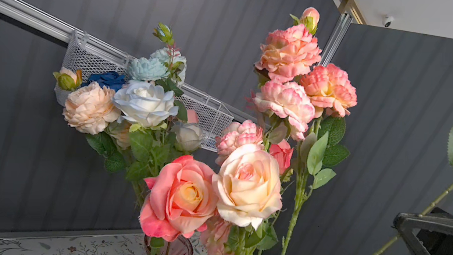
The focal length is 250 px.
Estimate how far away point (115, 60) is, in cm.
54.2
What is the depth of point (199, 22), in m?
0.638
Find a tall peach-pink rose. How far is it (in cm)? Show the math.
Position in the image: (290, 51)
Edges: (276, 30), (296, 76)
Size in the image = sqrt((296 - 276)^2 + (76 - 30)^2) = 50 px
True size ≈ 5.7 cm
Distance = focal length * true size / size in the image = 250 * 5.7 / 50 = 28.5 cm
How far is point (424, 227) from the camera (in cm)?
27.1
